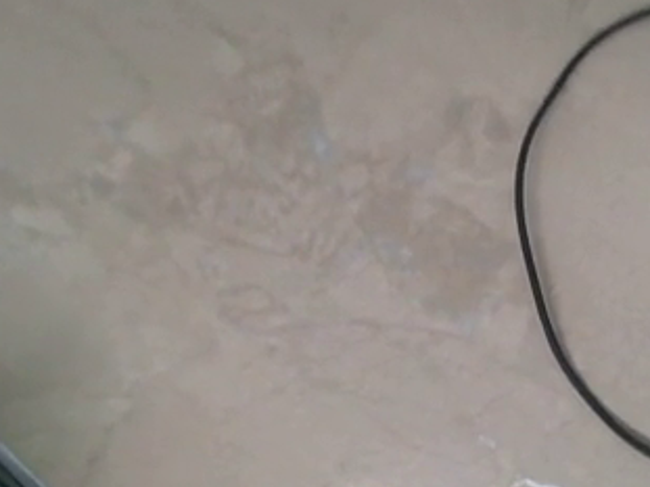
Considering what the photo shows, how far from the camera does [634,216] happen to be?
285 mm

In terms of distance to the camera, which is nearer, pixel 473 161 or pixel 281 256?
pixel 473 161

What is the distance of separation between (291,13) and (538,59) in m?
0.12

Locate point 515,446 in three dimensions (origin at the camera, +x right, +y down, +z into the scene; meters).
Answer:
(0.070, 0.074, 0.295)

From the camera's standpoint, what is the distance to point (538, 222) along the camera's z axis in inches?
11.94

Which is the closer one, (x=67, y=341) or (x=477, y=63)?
(x=477, y=63)

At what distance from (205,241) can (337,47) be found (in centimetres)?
10.6

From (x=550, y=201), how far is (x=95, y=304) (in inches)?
9.17

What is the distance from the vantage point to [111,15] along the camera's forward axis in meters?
0.44

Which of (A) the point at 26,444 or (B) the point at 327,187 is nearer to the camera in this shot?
(B) the point at 327,187

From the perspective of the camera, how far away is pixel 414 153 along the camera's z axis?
1.100 feet

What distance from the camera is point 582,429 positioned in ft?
0.93

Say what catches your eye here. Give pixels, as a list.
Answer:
- single black cable (523, 214)

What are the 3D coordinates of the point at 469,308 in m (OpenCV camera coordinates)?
(0.056, 0.025, 0.312)

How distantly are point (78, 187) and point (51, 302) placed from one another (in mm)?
60

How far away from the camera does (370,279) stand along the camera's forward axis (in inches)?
13.28

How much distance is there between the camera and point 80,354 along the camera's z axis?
1.370 ft

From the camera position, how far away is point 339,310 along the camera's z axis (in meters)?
0.34
